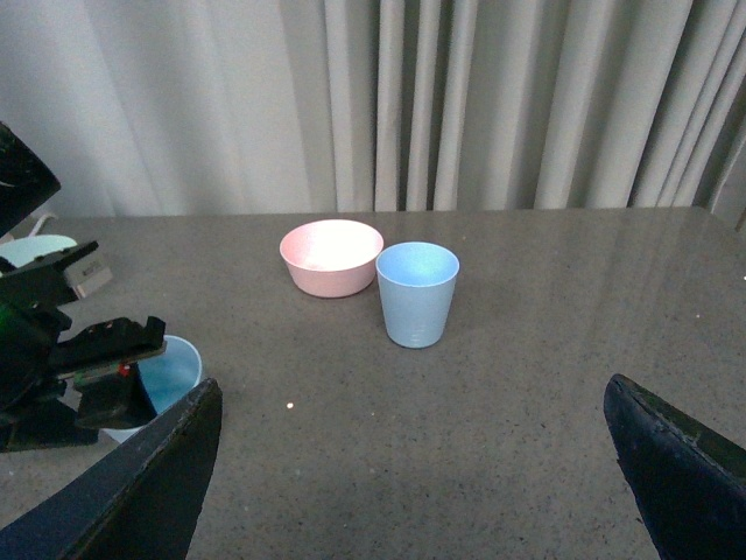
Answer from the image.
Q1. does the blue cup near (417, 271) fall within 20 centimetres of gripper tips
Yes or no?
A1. no

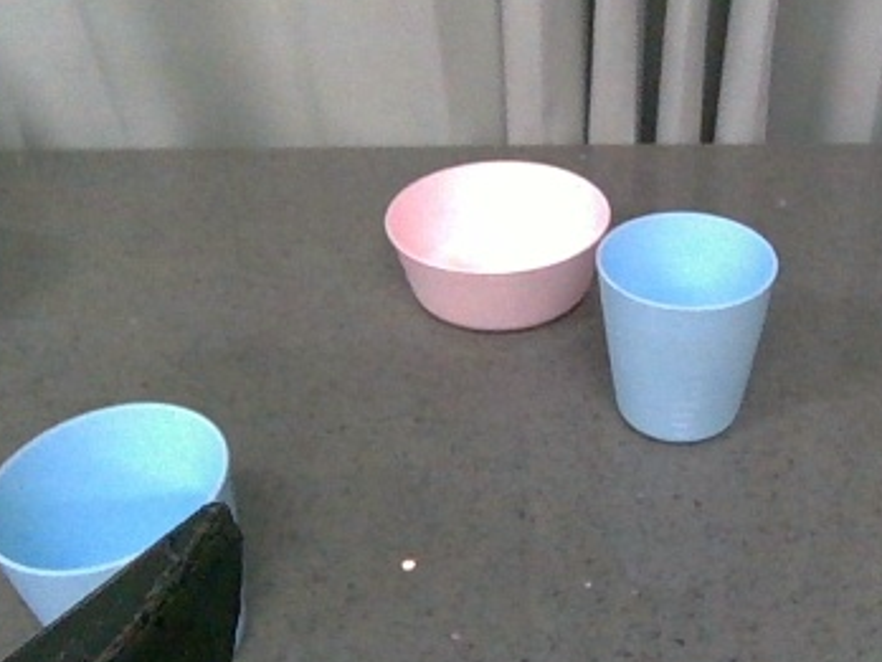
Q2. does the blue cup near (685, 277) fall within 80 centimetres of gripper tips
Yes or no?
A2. yes

